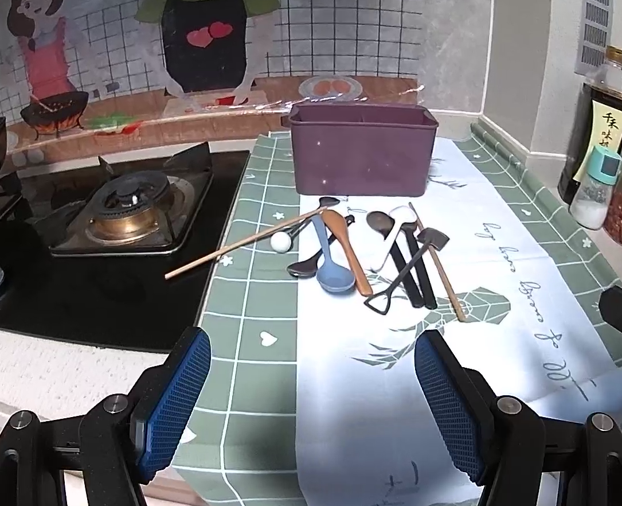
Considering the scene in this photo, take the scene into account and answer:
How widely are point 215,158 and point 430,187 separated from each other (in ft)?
1.181

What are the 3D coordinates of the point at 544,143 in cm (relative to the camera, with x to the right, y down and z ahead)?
(38.5, -17.6, 46.7)

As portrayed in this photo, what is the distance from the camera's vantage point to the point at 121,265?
0.360m

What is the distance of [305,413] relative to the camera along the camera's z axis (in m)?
0.235

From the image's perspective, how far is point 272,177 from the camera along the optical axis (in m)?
0.513

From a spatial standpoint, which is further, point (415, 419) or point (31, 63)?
point (31, 63)

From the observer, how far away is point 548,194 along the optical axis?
1.398 ft

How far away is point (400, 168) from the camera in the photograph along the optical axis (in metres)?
0.442

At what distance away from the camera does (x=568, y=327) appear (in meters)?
0.275

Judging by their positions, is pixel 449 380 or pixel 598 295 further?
pixel 598 295

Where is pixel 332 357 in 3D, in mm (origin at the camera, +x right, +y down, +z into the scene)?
(17, 84, 275)

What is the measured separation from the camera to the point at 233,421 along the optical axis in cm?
22.6

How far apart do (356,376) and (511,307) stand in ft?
0.563

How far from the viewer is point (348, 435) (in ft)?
0.713

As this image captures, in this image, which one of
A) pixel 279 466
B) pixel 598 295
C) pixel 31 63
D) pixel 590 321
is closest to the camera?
pixel 279 466

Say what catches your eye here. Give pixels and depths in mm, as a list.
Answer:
- blue spoon (331, 270): 349 mm
- gas hob (126, 218): 396 mm
- purple utensil holder (363, 155): 435 mm
- wooden spoon (348, 247): 377 mm
- small black shovel-shaped spoon (405, 273): 345 mm
- long wooden stick (247, 244): 387 mm

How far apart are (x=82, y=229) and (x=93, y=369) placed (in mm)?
235

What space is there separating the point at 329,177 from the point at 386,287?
18.8cm
